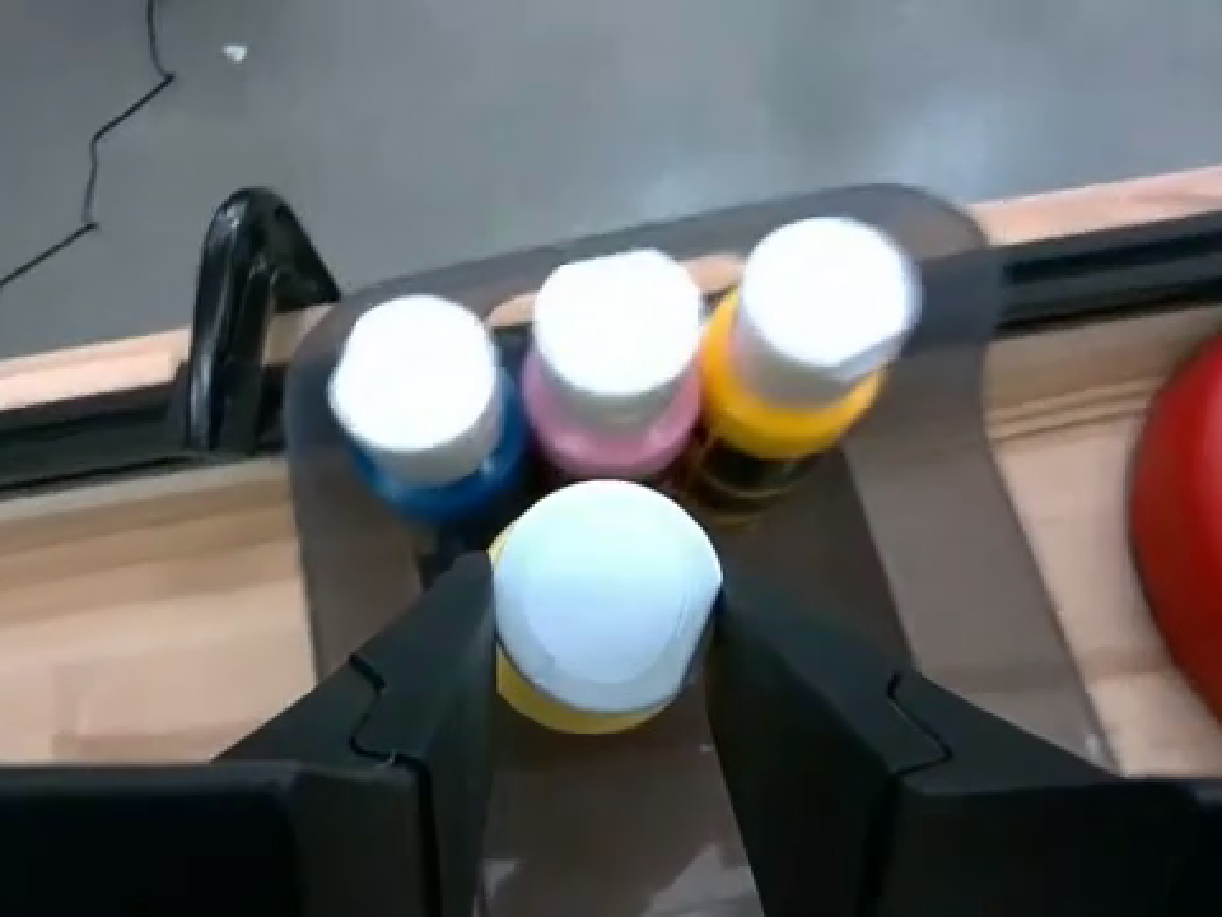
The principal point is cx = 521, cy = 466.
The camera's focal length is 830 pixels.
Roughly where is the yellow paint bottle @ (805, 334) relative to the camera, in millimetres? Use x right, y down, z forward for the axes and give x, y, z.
(44, -20, 128)
